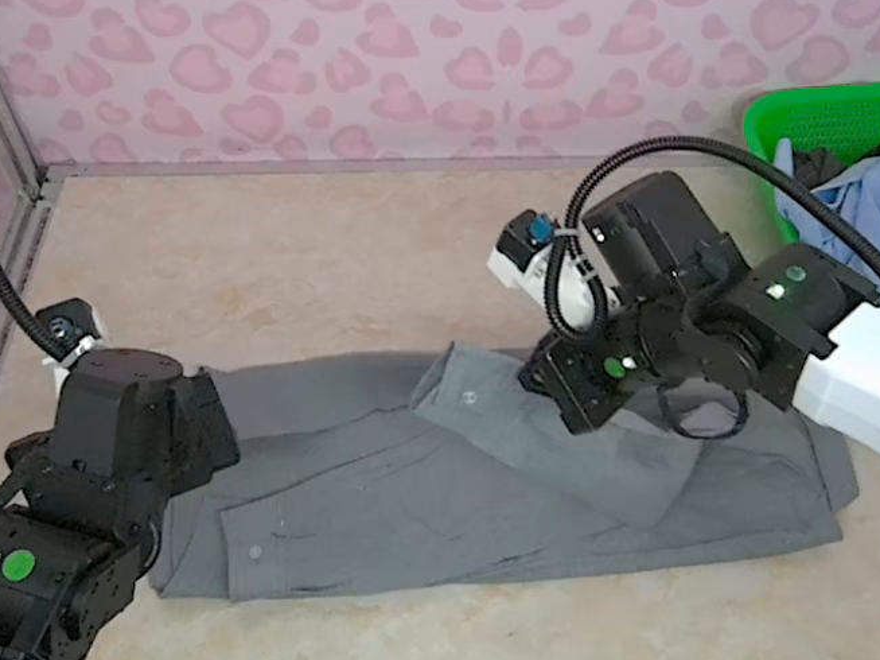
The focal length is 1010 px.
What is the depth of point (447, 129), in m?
1.227
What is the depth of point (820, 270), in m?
0.558
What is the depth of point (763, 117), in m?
1.167
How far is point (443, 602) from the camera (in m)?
0.884
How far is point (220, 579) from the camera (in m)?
0.883
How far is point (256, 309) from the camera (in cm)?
109.5
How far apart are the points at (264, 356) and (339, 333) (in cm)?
8.3
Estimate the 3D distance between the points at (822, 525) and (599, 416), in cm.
35.5
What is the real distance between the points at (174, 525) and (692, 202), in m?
0.587
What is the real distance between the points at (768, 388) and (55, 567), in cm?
38.1
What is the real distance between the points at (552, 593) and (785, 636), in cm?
20.4
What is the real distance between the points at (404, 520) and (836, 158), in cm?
60.9
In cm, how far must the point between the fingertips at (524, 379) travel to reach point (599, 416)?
10.9
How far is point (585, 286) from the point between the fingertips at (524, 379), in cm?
12.7
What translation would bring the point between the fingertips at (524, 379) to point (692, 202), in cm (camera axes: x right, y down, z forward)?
8.9, -12.8, -17.4
